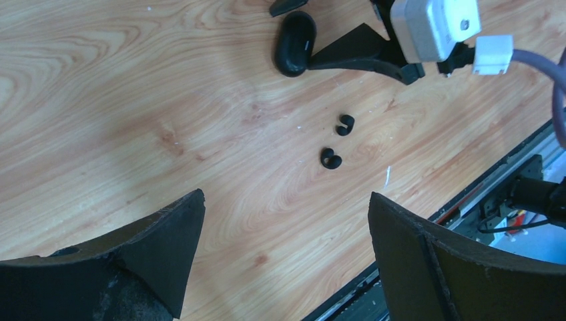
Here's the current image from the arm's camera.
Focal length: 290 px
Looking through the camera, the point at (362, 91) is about 14.5 in away.
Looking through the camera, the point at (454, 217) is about 19.9 in away.
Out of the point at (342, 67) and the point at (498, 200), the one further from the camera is the point at (498, 200).
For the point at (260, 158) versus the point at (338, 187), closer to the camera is the point at (260, 158).
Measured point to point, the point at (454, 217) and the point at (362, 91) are 12.0 in apart.
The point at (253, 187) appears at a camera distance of 12.7 in.
